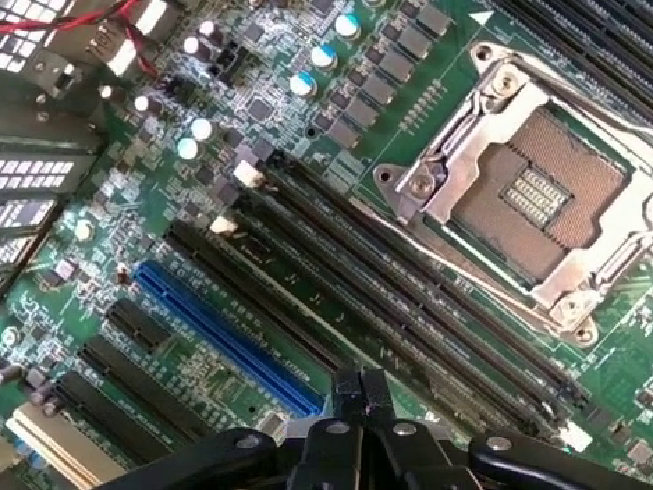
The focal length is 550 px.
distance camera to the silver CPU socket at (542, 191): 199 millimeters
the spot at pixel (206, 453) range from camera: 99 millimeters
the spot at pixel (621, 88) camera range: 186 millimeters
